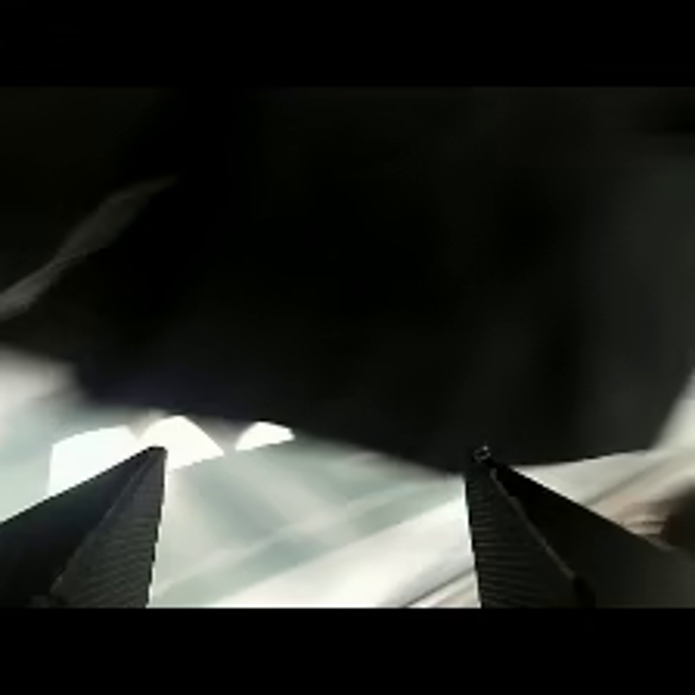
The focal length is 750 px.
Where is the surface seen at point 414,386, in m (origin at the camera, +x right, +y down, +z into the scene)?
(0.037, 0.011, 0.303)

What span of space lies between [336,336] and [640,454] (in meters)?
0.315

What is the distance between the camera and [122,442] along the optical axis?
8.73 inches

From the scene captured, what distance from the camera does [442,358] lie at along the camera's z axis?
1.008ft

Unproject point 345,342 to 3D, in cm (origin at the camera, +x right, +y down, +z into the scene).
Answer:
(0.8, -0.6, 26.7)

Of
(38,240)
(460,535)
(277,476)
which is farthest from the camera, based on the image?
(460,535)

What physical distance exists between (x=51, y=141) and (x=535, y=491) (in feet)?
0.455

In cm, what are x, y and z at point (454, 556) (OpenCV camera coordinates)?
(6.6, 10.0, 37.7)

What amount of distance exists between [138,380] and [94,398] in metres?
0.014

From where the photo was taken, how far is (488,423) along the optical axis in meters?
0.351

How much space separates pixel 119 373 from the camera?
0.213 meters

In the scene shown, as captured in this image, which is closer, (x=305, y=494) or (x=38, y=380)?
(x=38, y=380)

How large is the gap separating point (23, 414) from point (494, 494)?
0.458 feet

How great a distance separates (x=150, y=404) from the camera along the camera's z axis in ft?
0.733

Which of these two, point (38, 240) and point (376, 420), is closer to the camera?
point (38, 240)

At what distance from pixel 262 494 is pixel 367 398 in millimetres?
55

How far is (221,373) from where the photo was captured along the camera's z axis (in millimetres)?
236

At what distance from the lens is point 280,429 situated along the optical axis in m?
0.263

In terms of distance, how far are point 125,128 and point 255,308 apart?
0.070 metres

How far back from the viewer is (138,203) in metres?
0.196

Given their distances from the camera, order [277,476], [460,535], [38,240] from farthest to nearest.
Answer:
[460,535]
[277,476]
[38,240]

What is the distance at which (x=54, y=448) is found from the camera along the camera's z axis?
0.208m
